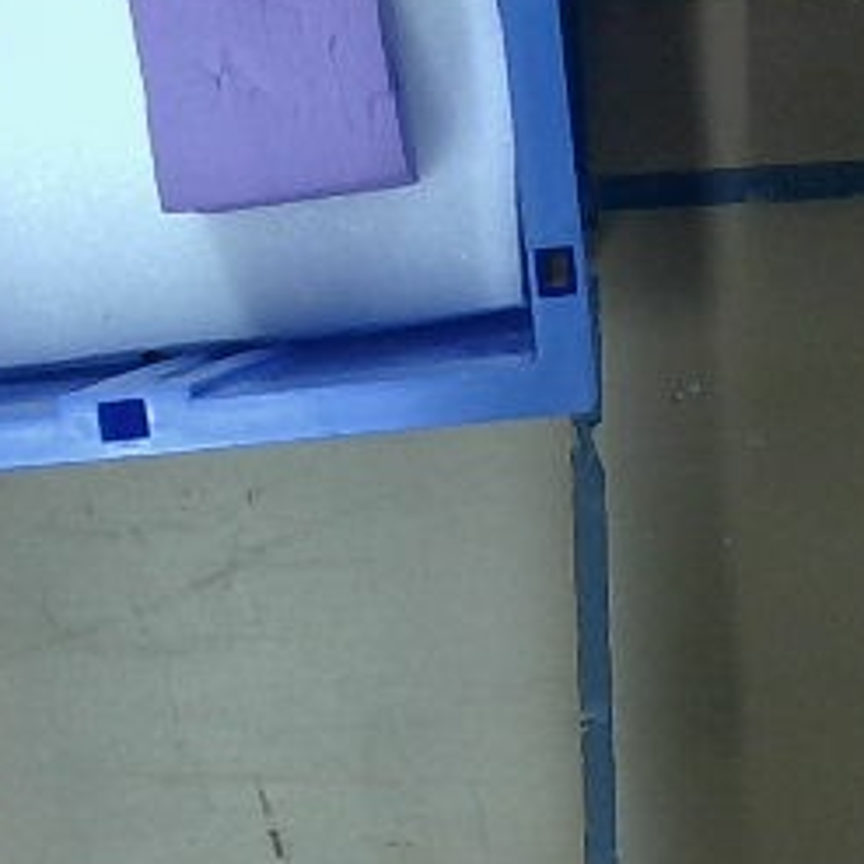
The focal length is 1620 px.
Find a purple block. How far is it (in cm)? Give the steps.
Position in the image: (264, 33)
Opposite edges: (143, 85), (389, 47)
Size in pixels = √((389 - 143)² + (85 - 47)²) = 249 px
Physical size ≈ 5.7 cm
Distance = focal length × physical size / size in pixels = 1620 × 5.7 / 249 = 37.1 cm
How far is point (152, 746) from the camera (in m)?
0.510
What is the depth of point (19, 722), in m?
0.511
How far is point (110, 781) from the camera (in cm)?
51.3
